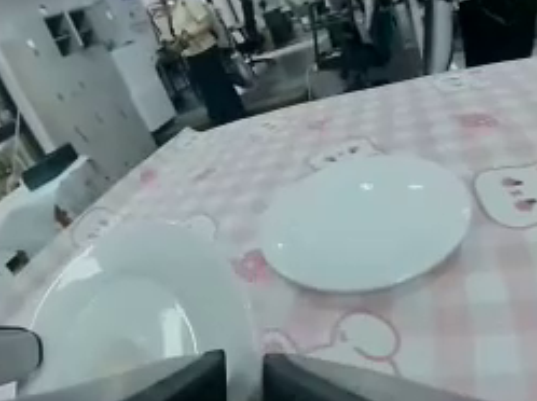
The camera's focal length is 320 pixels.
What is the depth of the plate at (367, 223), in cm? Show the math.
Actual size: about 15.6 cm
Edge pixels: (263, 242), (471, 207)
Size in the image = sqrt((471 - 263)^2 + (242 - 207)^2) = 211 px
Distance from the camera = focal length * actual size / size in the image = 320 * 15.6 / 211 = 23.7 cm
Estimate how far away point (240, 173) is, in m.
0.405
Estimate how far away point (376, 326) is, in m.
0.160
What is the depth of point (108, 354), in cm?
14.0
